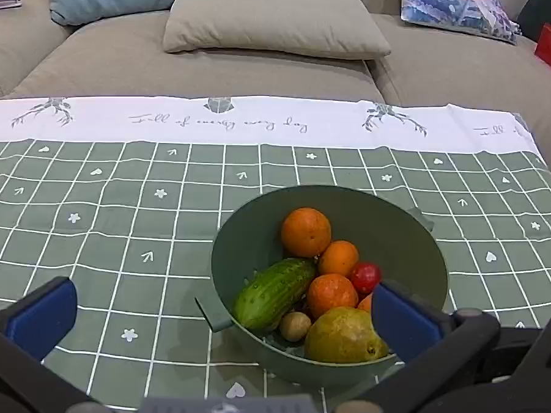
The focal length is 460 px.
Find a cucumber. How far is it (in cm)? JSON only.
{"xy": [273, 292], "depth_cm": 32.6}
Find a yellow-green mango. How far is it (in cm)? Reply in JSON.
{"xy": [343, 336], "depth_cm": 31.1}
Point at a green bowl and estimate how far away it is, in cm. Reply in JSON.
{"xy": [422, 245], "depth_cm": 37.4}
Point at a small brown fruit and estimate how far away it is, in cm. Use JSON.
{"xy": [295, 325], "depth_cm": 36.4}
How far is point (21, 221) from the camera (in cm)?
49.9
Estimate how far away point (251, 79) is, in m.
0.81
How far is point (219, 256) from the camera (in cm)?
36.8
